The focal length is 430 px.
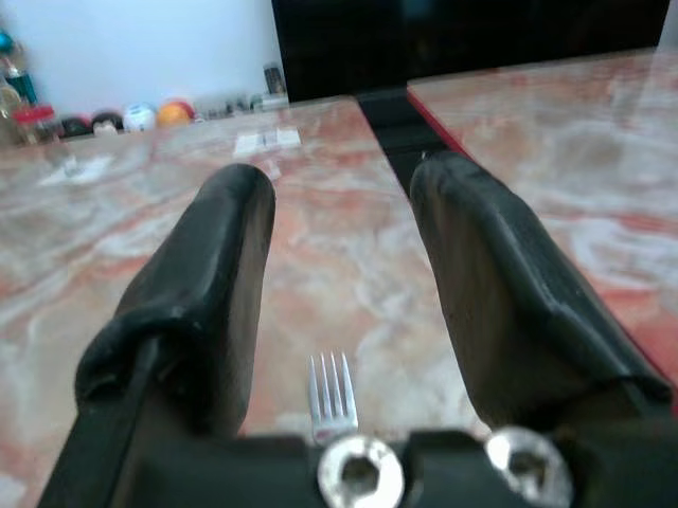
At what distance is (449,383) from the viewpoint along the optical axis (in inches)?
8.73

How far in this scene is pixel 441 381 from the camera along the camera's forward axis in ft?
0.734

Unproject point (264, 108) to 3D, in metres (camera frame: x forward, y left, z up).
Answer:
(1.347, 0.224, 0.450)

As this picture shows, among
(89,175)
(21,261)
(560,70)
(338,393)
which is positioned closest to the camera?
(338,393)

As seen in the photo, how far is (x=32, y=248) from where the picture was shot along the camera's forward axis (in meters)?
0.430

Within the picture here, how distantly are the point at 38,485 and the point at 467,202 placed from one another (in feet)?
0.782

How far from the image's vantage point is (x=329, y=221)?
0.401m

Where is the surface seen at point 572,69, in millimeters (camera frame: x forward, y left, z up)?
(804, -458, 347)

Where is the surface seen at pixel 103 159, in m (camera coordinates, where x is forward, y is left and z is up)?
(0.698, 0.382, 0.150)

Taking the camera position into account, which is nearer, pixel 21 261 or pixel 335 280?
pixel 335 280

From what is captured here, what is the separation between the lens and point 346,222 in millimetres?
394

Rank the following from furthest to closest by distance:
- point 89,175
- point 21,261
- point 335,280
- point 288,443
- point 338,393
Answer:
point 89,175, point 21,261, point 335,280, point 338,393, point 288,443

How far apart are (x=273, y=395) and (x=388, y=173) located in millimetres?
328

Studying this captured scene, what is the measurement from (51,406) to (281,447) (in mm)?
252

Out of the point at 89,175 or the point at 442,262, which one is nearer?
the point at 442,262

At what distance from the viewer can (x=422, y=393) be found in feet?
0.717

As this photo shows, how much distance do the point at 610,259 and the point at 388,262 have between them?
151 mm

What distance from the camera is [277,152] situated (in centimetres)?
61.1

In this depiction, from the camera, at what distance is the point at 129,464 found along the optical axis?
0.175 ft

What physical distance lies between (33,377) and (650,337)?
1.180ft

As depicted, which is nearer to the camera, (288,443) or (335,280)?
(288,443)

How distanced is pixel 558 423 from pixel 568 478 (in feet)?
0.048

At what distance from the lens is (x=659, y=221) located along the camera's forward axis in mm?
310
